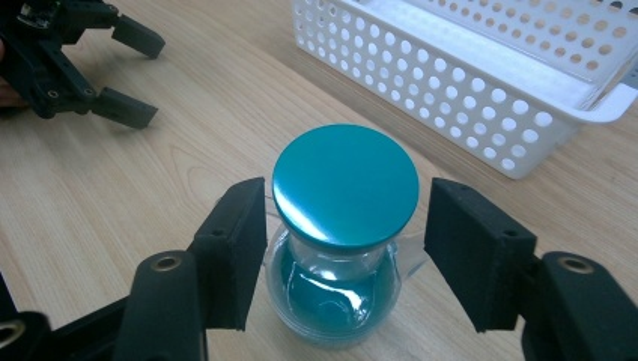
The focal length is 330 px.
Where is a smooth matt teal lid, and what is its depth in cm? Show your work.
Pixel: (343, 176)
Endpoints: (273, 187), (417, 187)
Size in the image = 417 − 273 = 144 px
Actual size ≈ 4.2 cm
Distance from the camera = focal length × actual size ÷ size in the image = 330 × 4.2 ÷ 144 = 9.6 cm
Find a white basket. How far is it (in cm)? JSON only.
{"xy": [503, 97], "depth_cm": 19.6}
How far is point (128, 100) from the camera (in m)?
0.24
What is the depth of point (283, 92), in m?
0.29
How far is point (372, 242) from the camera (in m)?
0.08
